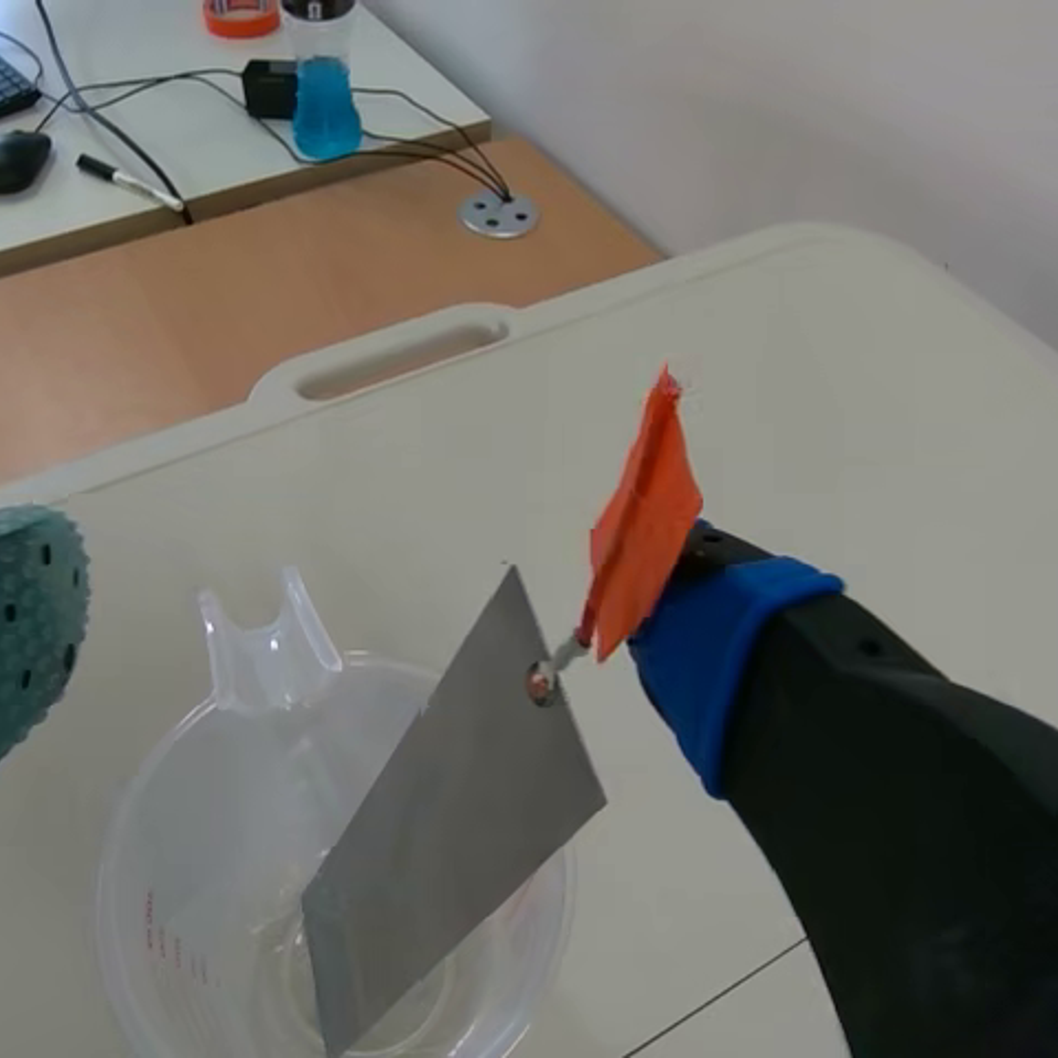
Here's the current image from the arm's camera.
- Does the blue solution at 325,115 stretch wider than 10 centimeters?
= no
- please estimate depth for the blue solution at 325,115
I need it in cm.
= 84.8
